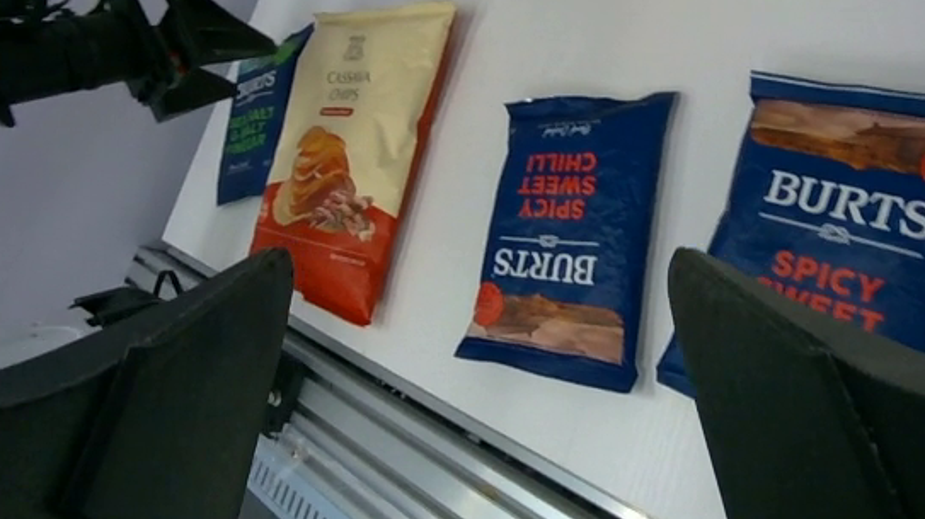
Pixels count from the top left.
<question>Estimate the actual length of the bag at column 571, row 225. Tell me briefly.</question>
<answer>Looks like 19.4cm.</answer>
